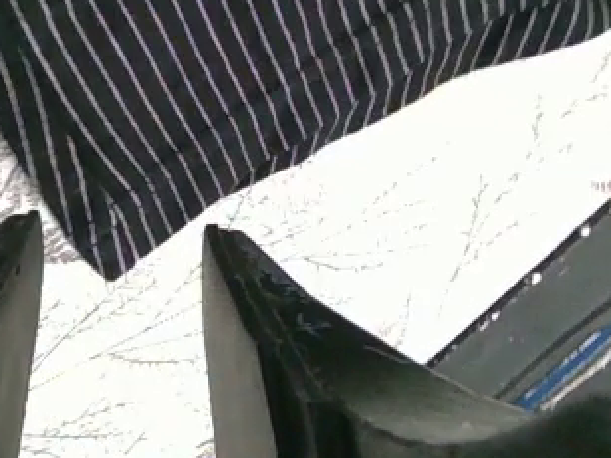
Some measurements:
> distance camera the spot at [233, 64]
Approximately 18.9 cm.
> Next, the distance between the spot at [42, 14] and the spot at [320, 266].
I'd say 11.8 cm.
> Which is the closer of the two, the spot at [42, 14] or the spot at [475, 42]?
Pretty sure it's the spot at [42, 14].
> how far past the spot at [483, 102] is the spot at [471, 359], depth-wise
The spot at [471, 359] is farther by 7.7 cm.
